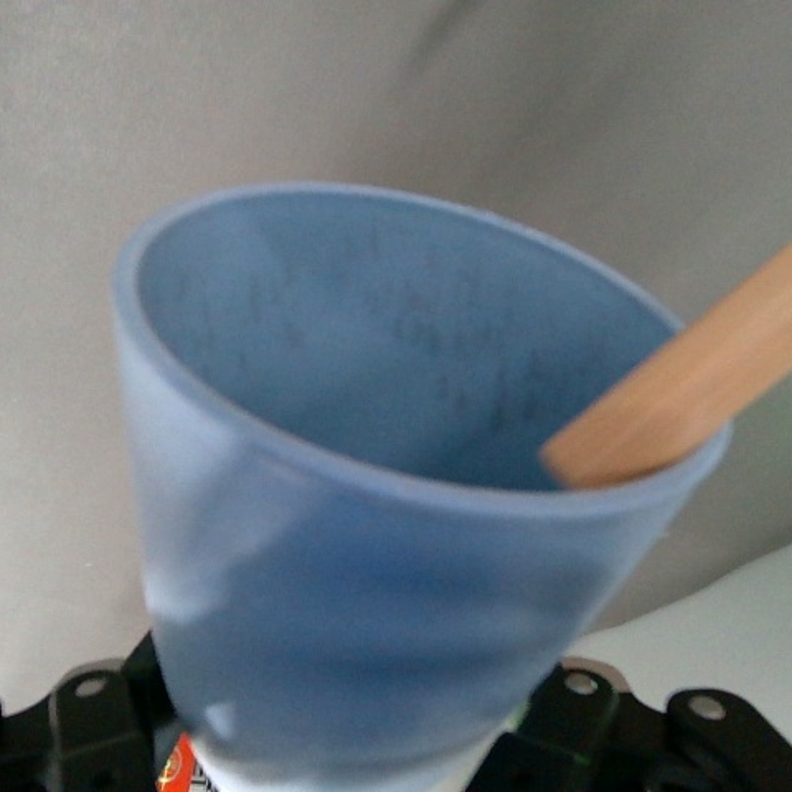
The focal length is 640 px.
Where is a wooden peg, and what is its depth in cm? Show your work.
Location: (740, 350)
Opposite edges: (720, 302), (783, 379)
Apparent size = √((783 - 720)² + (379 - 302)²) = 99 px
Real size ≈ 1.3 cm
Distance = focal length · real size / apparent size = 640 · 1.3 / 99 = 8.4 cm
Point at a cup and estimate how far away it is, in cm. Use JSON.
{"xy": [380, 546], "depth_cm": 6.5}
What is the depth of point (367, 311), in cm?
13.6
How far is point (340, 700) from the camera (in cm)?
8.5
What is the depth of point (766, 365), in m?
0.079
